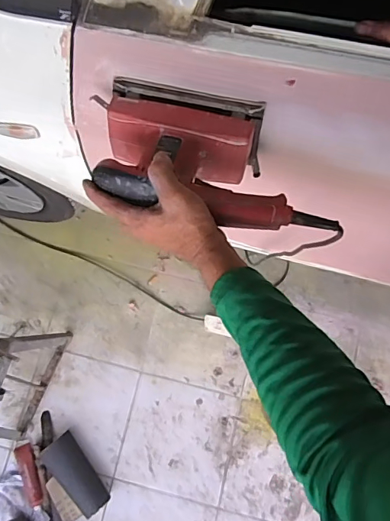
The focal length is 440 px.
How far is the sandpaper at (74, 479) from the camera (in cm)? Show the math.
Opposite edges: (51, 442), (96, 512)
Real size ≈ 22.7 cm
Size in the image = √((96 - 51)² + (512 - 442)²) = 83 px
Distance from the camera = focal length × real size / size in the image = 440 × 22.7 / 83 = 120.3 cm
